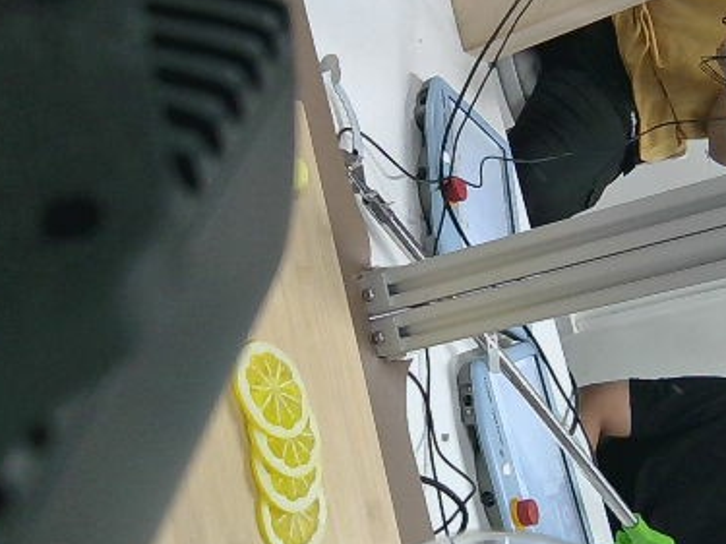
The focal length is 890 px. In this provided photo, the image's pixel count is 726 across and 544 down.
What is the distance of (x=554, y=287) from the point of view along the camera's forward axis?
589 millimetres

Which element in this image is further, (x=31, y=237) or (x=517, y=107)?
(x=517, y=107)

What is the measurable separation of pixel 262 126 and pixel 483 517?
3.102 ft

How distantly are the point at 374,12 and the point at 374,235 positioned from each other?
0.994 feet

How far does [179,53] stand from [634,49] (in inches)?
63.96

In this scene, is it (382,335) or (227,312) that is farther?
(382,335)

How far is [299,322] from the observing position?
1.854 feet

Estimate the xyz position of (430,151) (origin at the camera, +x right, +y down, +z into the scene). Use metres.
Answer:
(0.079, -0.139, 1.034)

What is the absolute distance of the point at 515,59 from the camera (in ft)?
5.27

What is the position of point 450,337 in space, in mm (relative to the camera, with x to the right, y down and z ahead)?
(61, 46, 629)

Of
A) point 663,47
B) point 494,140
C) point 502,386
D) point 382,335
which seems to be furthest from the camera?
point 663,47

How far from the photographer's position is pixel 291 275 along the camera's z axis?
0.57 meters

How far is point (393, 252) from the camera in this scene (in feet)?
3.09

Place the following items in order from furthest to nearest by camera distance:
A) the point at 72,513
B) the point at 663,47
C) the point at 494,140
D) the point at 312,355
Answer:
the point at 663,47
the point at 494,140
the point at 312,355
the point at 72,513

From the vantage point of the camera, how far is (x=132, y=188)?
0.06 metres

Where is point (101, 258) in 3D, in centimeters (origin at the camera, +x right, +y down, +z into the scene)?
(-1.7, -0.1, 6.1)

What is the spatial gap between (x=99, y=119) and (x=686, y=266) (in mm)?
533

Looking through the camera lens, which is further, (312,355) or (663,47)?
(663,47)

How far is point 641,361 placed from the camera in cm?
248.2

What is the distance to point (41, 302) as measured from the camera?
6.0 cm

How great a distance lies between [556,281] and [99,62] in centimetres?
54.2

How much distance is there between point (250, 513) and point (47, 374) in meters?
0.45

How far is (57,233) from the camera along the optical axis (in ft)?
0.20
